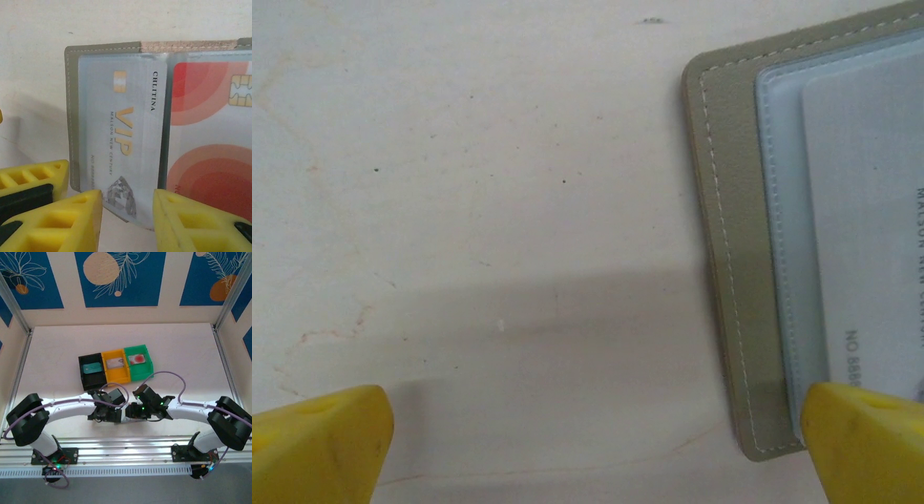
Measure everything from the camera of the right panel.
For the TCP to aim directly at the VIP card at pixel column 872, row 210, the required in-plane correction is 6 centimetres right and 4 centimetres up.
